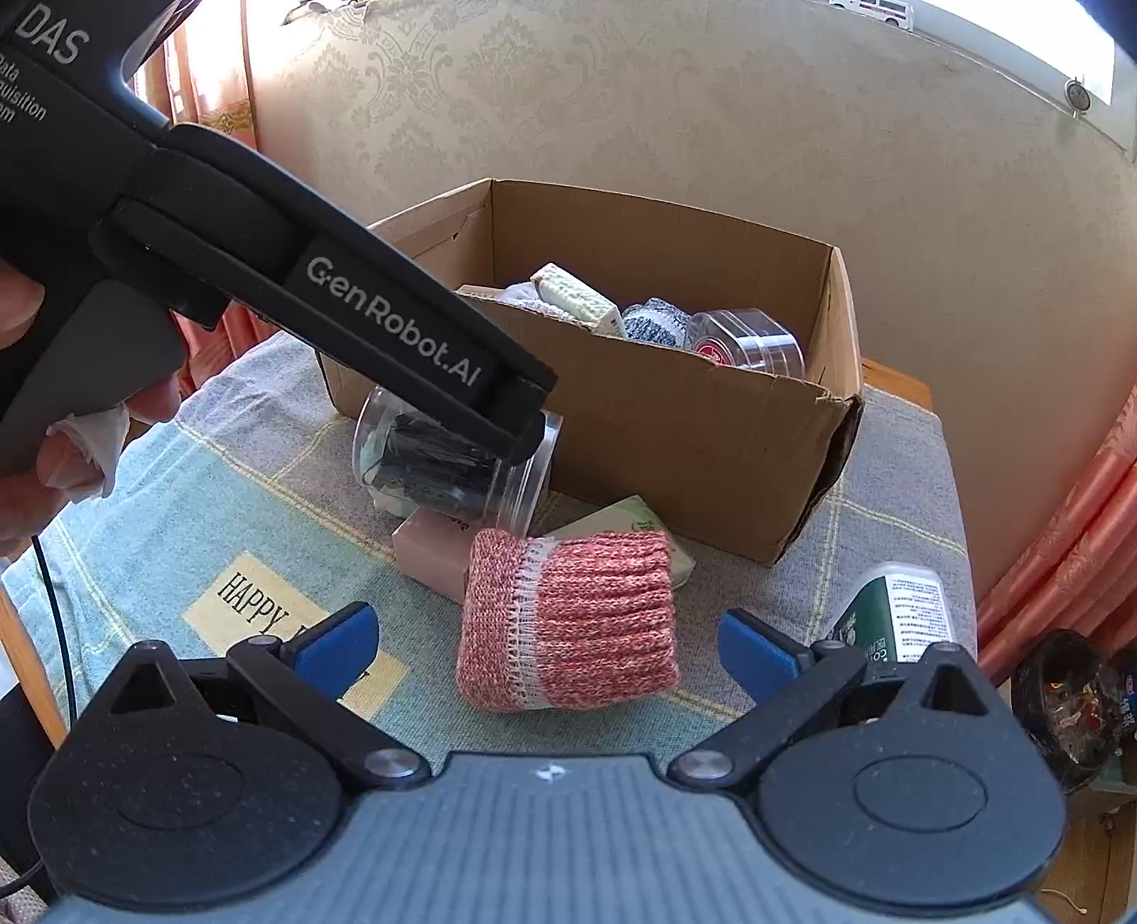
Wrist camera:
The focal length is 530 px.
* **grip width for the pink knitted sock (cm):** 7.0
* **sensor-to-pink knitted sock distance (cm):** 16.5
